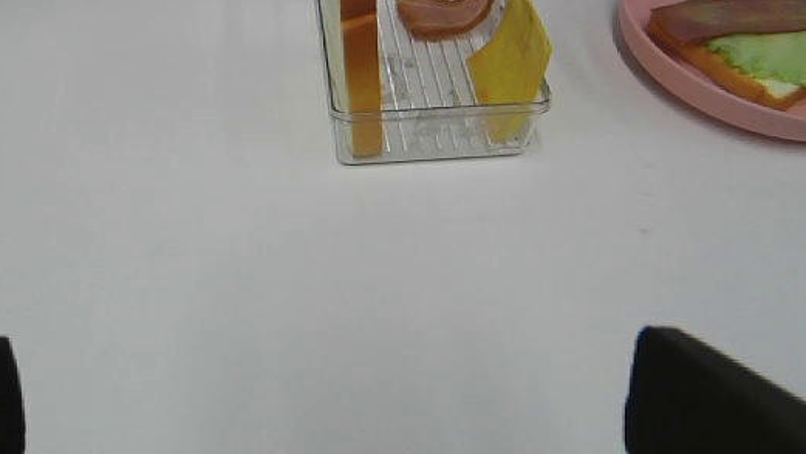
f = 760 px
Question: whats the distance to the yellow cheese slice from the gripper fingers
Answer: 16.3 inches

